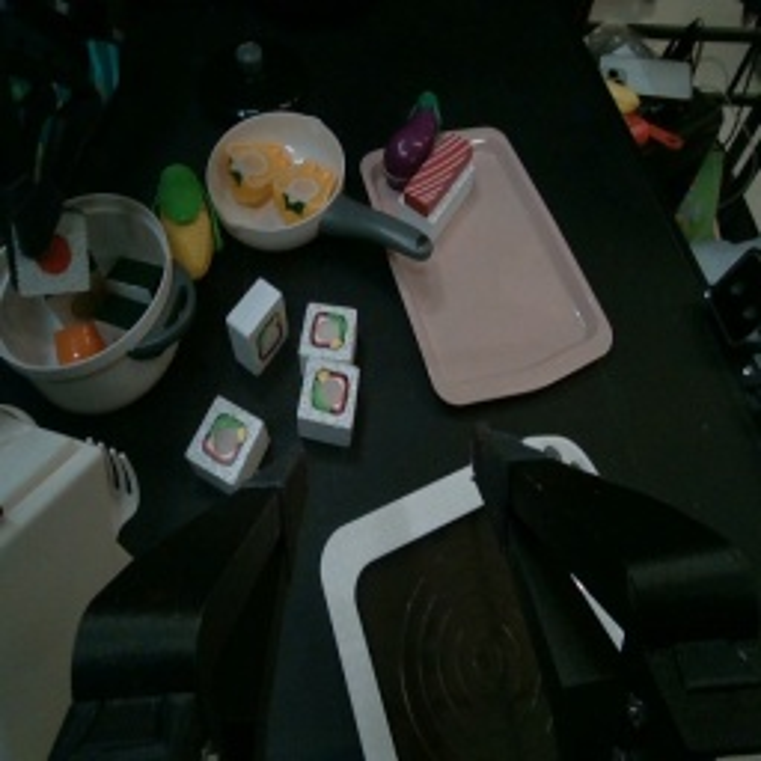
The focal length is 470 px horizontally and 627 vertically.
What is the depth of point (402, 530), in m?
0.321
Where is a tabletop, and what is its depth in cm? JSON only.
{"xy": [640, 373], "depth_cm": 38.9}
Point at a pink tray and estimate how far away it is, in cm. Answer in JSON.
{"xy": [512, 269], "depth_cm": 42.4}
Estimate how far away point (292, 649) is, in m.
0.294
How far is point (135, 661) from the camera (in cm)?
6.9
